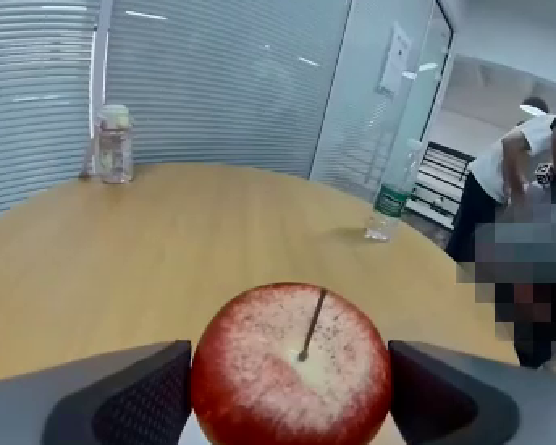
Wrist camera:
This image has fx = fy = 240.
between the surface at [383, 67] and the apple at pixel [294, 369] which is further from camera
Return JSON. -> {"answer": "surface at [383, 67]"}
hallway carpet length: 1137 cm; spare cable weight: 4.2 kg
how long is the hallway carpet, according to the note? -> 1137 cm
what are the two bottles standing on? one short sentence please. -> they're standing on a light wooden table.
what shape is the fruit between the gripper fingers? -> round, like a ball
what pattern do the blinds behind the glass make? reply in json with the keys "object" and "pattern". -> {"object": "blinds", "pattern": "horizontal stripes"}
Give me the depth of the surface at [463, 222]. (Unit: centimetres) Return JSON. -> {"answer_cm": 119.4}
